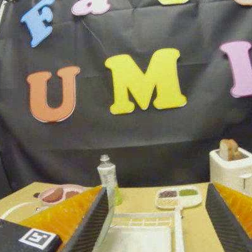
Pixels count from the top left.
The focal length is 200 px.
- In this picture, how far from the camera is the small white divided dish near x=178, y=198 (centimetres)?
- 63.5 cm
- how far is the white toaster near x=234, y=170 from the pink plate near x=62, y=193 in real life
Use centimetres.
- 64.4 cm
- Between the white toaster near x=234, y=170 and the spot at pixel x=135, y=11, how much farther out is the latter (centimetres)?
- 34.6 cm
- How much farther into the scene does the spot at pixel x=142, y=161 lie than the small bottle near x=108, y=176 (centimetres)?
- 22.5 cm
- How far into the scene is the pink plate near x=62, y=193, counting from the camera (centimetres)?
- 75.0 cm
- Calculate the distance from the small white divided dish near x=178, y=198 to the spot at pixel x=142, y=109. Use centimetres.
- 46.0 cm
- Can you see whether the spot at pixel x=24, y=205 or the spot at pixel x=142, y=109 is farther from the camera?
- the spot at pixel x=142, y=109
